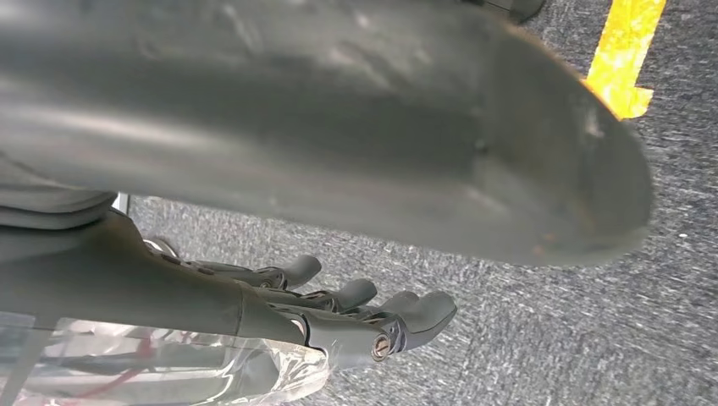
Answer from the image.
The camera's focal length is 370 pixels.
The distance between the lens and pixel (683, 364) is 584 mm.
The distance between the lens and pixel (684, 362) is 583 mm.
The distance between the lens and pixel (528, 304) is 701 mm.
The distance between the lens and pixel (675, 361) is 589 mm.
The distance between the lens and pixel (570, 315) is 664 mm.
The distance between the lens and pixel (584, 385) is 659 mm.
